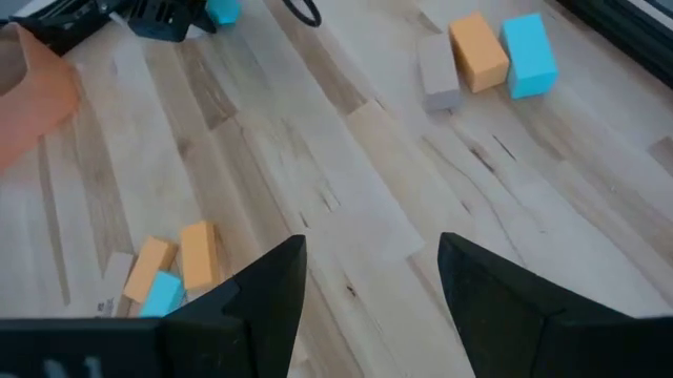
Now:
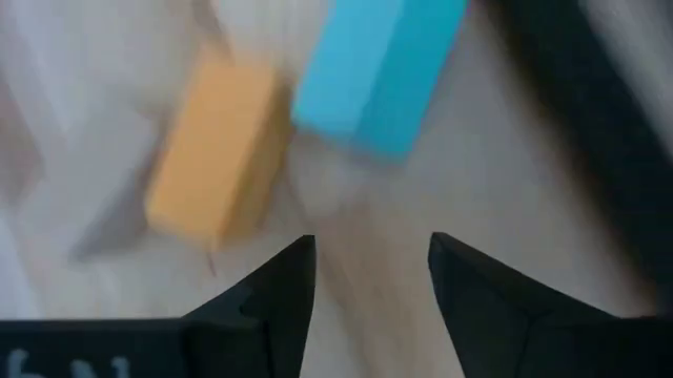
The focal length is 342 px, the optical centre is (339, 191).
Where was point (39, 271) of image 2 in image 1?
[357, 135]
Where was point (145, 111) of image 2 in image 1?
[402, 63]
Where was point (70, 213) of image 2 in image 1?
[370, 108]
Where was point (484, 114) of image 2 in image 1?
[556, 33]
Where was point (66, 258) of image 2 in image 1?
[371, 127]
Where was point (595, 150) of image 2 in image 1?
[608, 30]
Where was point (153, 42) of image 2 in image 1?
[401, 39]
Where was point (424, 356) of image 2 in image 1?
[557, 124]
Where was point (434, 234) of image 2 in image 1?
on the gripper
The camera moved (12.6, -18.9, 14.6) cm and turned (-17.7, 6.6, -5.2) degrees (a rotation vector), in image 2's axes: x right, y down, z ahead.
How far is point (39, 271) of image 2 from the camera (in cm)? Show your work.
Match in image 1: (357, 135)
Lens distortion: small
With the camera's turn undone = (357, 135) rotated by (17.7, -6.6, 5.2) degrees = (328, 17)
Shift in x = 328 − 39 = 289 px
Pixels from centre = 328 − 339 = -11 px
Depth = (focal length × move right − pixels from centre × move ahead) / shift = (342 × 12.6 − (-11) × 14.6) / 289 = (4309.2 − (-160.6)) / 289 = 4469.8 / 289 = 15.5 cm
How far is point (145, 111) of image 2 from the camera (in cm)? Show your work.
Match in image 1: (402, 63)
Lens distortion: small
With the camera's turn undone = (402, 63) rotated by (17.7, -6.6, 5.2) degrees = (388, -68)
Shift in x = 388 − 145 = 243 px
Pixels from centre = 388 − 339 = 49 px
Depth = (focal length × move right − pixels from centre × move ahead) / shift = (342 × 12.6 − 49 × 14.6) / 243 = (4309.2 − 715.4) / 243 = 3593.8 / 243 = 14.8 cm
